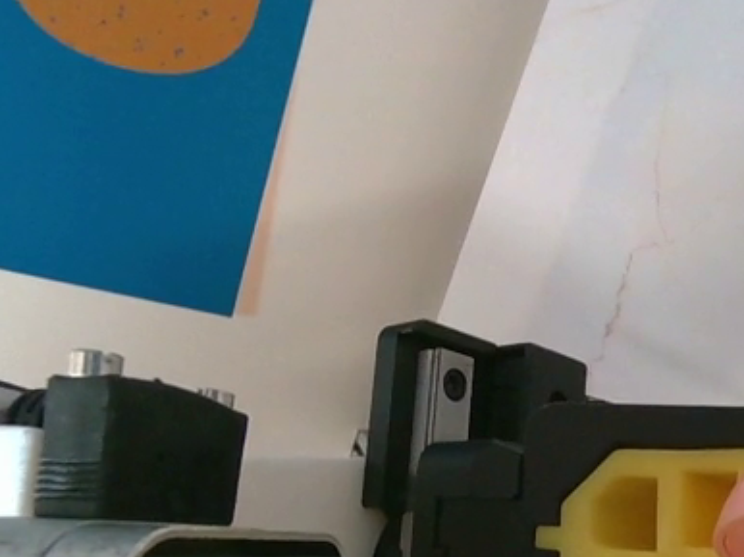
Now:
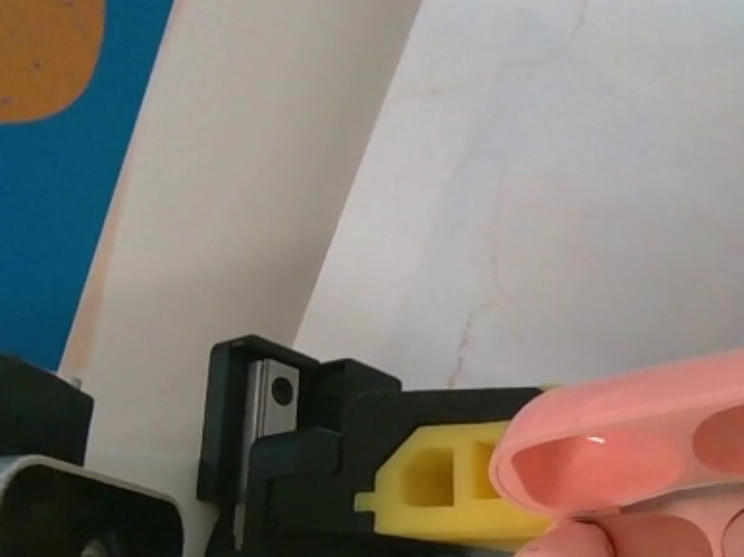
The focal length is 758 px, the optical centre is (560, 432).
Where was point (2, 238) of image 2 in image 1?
[180, 187]
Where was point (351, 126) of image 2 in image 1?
[507, 53]
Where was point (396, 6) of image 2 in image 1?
out of view
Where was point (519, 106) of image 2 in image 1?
[689, 17]
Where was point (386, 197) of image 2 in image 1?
[542, 129]
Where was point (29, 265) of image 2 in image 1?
[204, 213]
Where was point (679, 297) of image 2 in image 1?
out of view
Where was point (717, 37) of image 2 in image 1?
out of view
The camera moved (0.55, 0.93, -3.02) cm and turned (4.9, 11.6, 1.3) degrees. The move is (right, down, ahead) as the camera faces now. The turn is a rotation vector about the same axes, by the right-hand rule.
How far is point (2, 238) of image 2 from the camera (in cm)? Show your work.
In image 1: (180, 187)
Lens distortion: too large to triangulate
Estimated depth: about 49.1 cm
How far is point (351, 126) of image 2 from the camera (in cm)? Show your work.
In image 1: (507, 53)
Lens distortion: small
Without the rotation = (507, 53) rotated by (-4.9, -11.6, -1.3) degrees = (345, 122)
Parallax in x = 345 - 351 = -6 px, too small to triangulate
Estimated depth: about 60.2 cm
